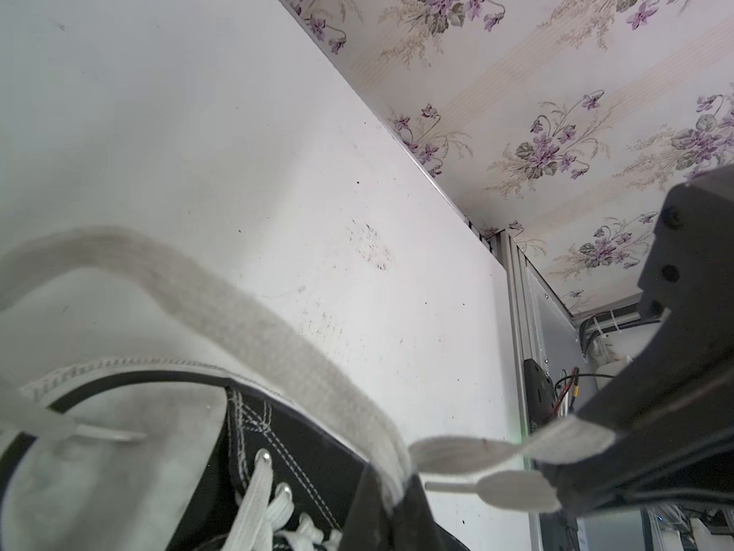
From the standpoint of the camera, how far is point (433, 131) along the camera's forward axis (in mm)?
493

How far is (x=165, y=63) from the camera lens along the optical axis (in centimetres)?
21.6

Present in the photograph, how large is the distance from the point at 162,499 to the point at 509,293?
47.3 cm

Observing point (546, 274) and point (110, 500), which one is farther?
point (546, 274)

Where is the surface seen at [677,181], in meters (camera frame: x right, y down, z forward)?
(0.451, -0.128, 0.477)

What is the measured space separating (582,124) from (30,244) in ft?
1.79

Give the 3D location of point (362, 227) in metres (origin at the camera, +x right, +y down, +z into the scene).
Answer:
(-0.003, -0.037, 0.296)

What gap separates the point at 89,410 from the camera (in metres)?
0.11

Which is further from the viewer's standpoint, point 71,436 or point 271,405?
point 271,405

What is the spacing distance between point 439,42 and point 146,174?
0.37m

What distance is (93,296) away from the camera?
0.15m

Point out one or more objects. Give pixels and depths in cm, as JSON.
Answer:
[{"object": "toe cap", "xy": [86, 457], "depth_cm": 10.3}]

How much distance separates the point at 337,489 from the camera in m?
0.16

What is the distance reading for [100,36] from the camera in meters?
0.19

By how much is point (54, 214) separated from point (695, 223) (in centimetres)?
23.5

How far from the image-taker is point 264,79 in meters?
0.27

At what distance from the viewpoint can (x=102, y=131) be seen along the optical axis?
0.18 m

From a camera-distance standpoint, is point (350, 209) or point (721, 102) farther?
point (721, 102)
